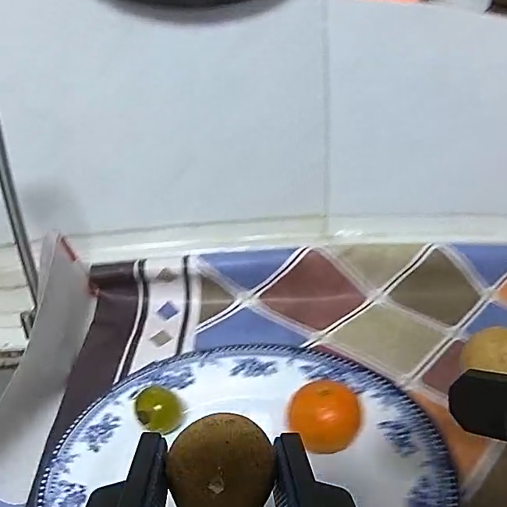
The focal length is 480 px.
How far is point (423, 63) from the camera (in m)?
0.30
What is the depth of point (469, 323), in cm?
33.9
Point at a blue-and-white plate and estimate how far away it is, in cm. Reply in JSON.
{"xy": [428, 482], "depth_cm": 21.3}
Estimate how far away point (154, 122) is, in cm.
33.3
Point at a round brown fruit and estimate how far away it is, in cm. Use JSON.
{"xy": [219, 482], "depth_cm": 9.8}
